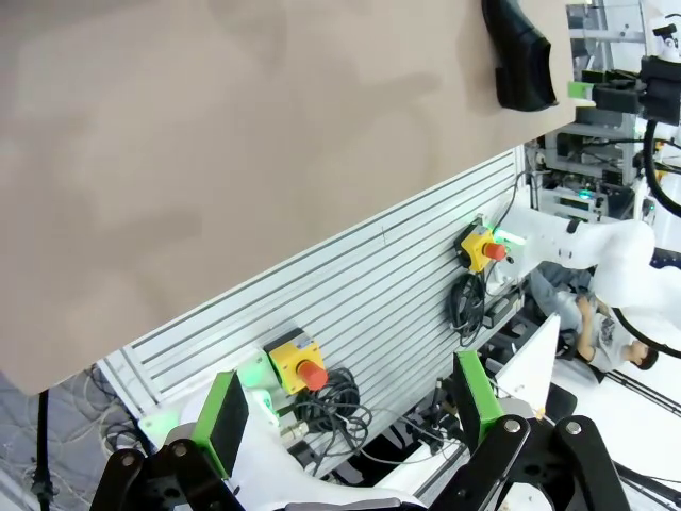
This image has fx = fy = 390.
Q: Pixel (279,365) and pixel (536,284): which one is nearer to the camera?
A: pixel (279,365)
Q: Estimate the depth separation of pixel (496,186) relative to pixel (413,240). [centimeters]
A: 12.5
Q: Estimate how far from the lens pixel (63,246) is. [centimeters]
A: 28.5
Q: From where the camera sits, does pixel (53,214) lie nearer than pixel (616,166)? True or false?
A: true
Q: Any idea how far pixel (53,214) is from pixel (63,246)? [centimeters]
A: 3.1
